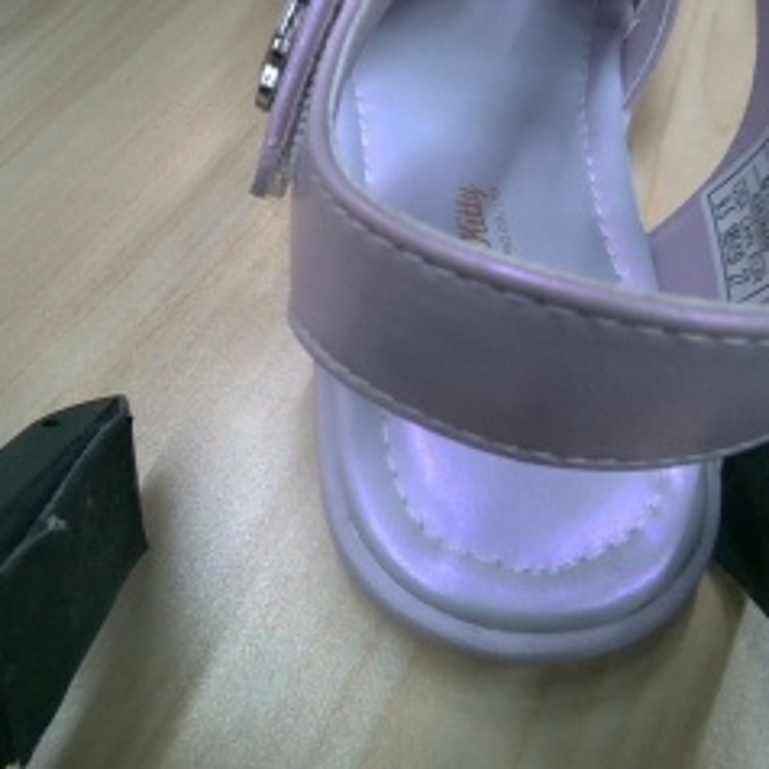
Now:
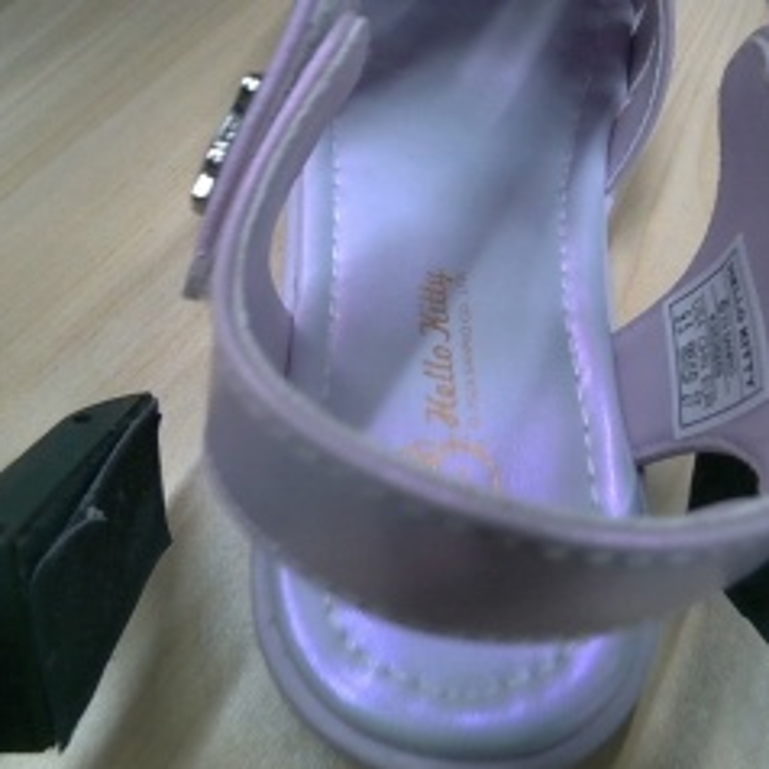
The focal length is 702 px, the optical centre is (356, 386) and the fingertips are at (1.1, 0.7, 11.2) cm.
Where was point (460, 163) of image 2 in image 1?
[479, 87]
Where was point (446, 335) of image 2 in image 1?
[487, 244]
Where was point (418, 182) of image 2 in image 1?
[441, 108]
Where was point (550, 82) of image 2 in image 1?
[559, 8]
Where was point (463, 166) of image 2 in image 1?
[483, 90]
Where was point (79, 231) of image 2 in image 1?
[99, 178]
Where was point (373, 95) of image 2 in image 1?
[390, 27]
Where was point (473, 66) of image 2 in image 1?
out of view
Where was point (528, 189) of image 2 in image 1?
[549, 106]
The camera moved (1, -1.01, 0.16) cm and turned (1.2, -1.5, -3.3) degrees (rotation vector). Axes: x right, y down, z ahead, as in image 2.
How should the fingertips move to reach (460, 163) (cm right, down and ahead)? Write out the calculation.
Match in image 1: (479, 87)
Lens distortion: small
Corrected for the turn = (479, 87) rotated by (-1.2, 1.5, 3.3) degrees = (513, 111)
Parallax in x = 513 - 460 = 53 px
Pixels from centre = 513 - 356 = 157 px
Depth = (focal length * move right - pixels from centre * move ahead) / parallax = (702 * 1 - 157 * 0.16) / 53 = (702 - 25.12) / 53 = 676.88 / 53 = 12.8 cm
Right of the camera = (x - centre x) * depth / focal length = (460 - 356) * 12.8 / 702 = 1.9 cm
Down from the camera = (y - centre y) * depth / focal length = (163 - 386) * 12.8 / 702 = -4.1 cm
Offset = (right, down, depth) - fingertips = (1.9, -4.1, 12.8) - (1.1, 0.7, 11.2) = (0.8, -4.8, 1.6) cm
Is that point where the fingertips would close? no
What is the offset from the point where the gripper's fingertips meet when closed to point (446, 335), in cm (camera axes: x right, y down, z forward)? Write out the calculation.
Match in image 1: (487, 244)
Lens distortion: small
Corrected for the turn = (487, 244) rotated by (-1.2, 1.5, 3.3) degrees = (513, 267)
Parallax in y = 267 - 335 = -68 px
Pixels from centre = 267 - 386 = -119 px
Depth = (focal length * move down - pixels from centre * move ahead) / parallax = (702 * (-1.01) - (-119) * 0.16) / (-68) = (-709.02 - (-19.04)) / (-68) = -689.98 / (-68) = 10.1 cm
Right of the camera = (x - centre x) * depth / focal length = (446 - 356) * 10.1 / 702 = 1.3 cm
Down from the camera = (y - centre y) * depth / focal length = (335 - 386) * 10.1 / 702 = -0.7 cm
Offset = (right, down, depth) - fingertips = (1.3, -0.7, 10.1) - (1.1, 0.7, 11.2) = (0.2, -1.4, -1.1) cm
Is that point where the fingertips would close? maybe
